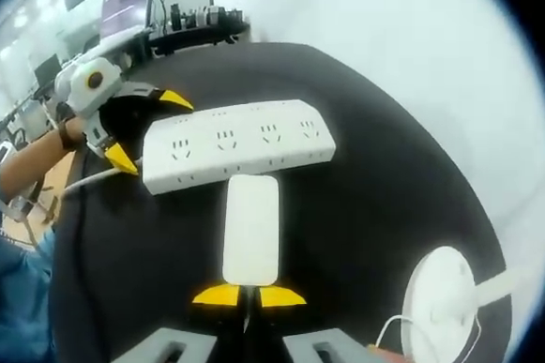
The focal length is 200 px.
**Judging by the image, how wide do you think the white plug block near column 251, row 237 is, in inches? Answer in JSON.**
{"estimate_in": 1.2}

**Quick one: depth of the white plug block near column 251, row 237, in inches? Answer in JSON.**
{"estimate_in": 4.4}

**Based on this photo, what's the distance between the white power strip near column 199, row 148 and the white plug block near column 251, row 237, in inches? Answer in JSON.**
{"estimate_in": 4.3}

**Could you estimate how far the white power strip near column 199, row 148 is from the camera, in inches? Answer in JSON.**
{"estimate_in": 7.2}

